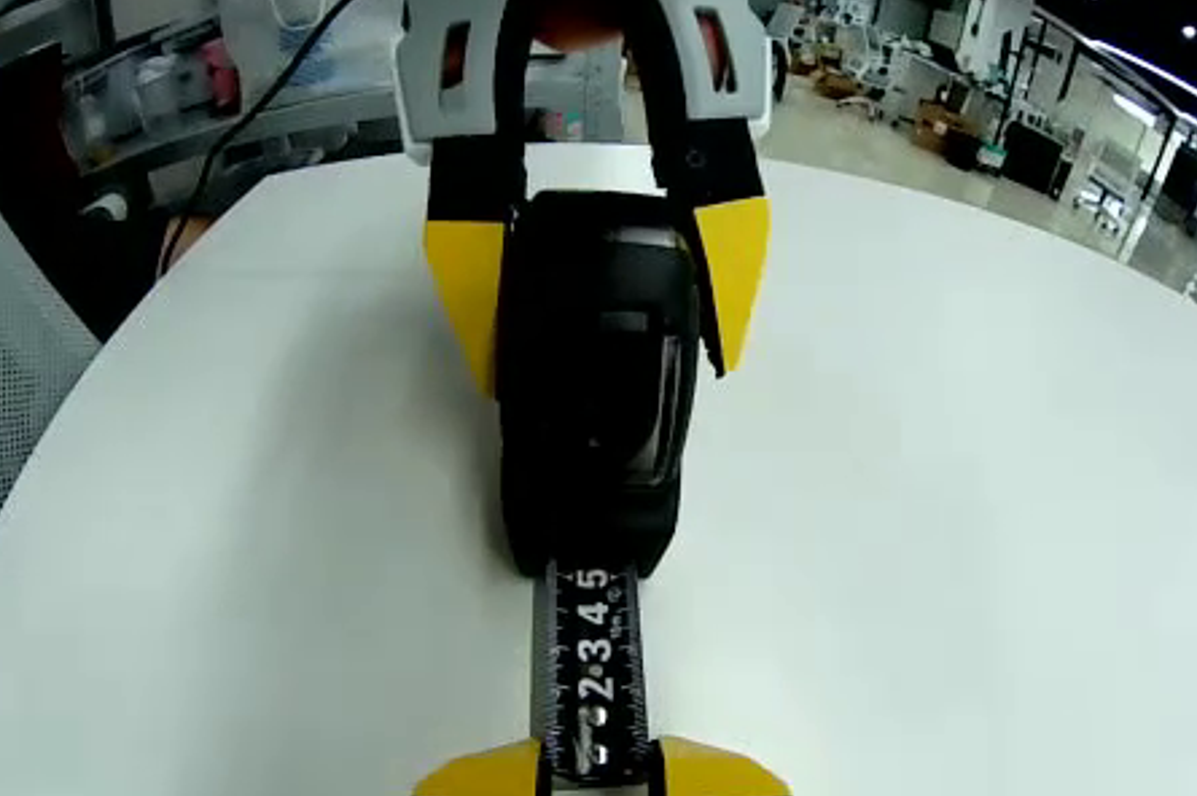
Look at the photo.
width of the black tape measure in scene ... 2.2 cm
